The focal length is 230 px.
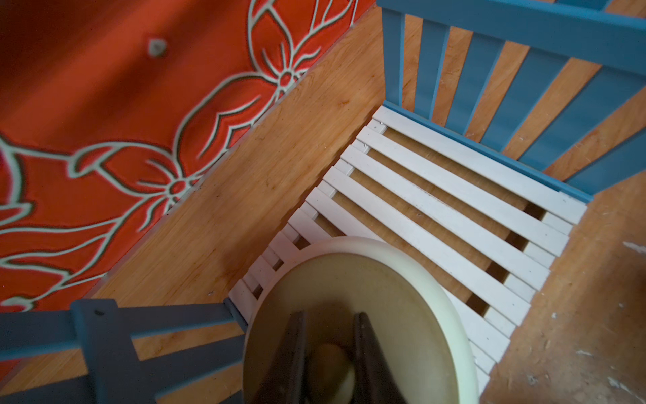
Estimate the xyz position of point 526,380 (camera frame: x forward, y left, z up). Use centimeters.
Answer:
(17.3, -15.3, -13.3)

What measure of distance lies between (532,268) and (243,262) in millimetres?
279

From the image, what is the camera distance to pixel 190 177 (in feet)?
1.118

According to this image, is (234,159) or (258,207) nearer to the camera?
(258,207)

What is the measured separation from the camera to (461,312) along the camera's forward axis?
18.5 centimetres

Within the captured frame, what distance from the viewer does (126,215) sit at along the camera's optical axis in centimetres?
30.5

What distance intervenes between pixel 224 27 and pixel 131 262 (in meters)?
0.310

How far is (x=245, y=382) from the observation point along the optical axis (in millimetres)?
104

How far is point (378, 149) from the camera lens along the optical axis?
260 millimetres

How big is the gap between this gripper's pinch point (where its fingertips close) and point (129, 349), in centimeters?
11.6

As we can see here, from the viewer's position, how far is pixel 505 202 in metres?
0.219

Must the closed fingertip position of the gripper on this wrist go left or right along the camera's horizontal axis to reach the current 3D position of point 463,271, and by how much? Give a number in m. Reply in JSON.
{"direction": "right", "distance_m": 0.119}

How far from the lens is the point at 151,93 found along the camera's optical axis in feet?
0.828

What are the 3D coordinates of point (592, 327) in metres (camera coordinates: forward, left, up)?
(0.175, -0.206, -0.096)

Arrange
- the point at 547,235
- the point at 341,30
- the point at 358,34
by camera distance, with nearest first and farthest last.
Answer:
the point at 547,235, the point at 358,34, the point at 341,30

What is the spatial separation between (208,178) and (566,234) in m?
0.402

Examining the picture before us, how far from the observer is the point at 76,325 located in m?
0.117

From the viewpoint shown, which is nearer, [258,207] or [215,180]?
[258,207]

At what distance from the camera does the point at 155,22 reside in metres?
0.224

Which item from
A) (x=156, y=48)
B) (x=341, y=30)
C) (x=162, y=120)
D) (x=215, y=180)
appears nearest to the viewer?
(x=156, y=48)

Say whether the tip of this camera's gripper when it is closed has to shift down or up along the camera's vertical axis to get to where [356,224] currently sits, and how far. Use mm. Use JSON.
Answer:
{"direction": "up", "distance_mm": 22}

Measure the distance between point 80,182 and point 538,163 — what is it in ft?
1.529

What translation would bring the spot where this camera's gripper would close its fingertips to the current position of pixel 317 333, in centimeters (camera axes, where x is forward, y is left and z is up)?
(0.2, 0.4, -0.5)

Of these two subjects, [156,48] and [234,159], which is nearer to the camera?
[156,48]

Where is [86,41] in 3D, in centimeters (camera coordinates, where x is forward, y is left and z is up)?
(19.9, 21.2, 12.7)

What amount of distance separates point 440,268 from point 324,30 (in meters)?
0.375

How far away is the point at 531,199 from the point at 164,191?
0.434m
